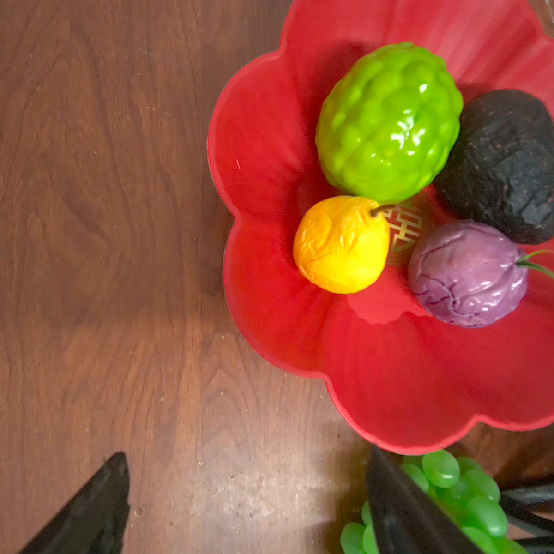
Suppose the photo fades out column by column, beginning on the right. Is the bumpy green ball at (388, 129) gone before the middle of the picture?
yes
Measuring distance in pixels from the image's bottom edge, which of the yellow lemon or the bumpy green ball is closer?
the yellow lemon
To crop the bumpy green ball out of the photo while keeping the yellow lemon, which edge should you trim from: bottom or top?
top
